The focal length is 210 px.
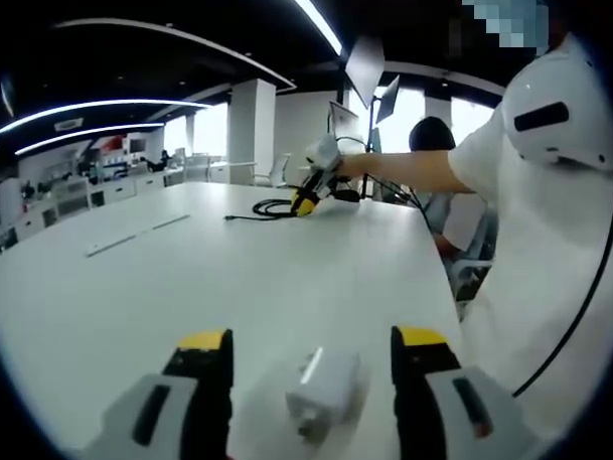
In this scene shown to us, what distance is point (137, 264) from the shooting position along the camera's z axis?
0.253m

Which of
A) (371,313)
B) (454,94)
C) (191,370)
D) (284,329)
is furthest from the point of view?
(454,94)

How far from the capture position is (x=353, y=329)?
0.181 metres

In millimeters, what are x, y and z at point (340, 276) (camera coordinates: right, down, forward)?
(45, 61, 272)

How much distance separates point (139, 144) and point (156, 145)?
1888mm

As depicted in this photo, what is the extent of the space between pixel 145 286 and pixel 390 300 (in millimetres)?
305

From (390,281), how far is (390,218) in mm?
320

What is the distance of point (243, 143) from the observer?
3985 millimetres

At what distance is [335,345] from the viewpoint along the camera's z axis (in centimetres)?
16.3

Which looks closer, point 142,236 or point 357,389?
point 357,389

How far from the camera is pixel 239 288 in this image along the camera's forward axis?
9.26 inches

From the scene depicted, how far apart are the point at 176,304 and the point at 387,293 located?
245mm

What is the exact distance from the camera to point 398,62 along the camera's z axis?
2510 mm

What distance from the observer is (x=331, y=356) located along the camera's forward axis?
11.5 cm

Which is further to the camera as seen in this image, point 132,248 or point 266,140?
point 266,140

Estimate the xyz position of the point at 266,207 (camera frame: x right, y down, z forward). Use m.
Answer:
(-0.111, -0.061, 0.576)

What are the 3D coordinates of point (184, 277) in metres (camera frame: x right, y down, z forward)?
(-0.161, 0.062, 0.242)

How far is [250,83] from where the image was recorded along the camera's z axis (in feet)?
11.583

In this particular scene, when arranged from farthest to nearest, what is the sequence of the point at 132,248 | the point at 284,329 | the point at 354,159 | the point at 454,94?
1. the point at 454,94
2. the point at 354,159
3. the point at 132,248
4. the point at 284,329

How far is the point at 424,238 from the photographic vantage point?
1.379 ft

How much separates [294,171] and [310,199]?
14.786 ft

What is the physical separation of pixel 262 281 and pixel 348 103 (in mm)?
4798

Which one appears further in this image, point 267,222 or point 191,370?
point 267,222
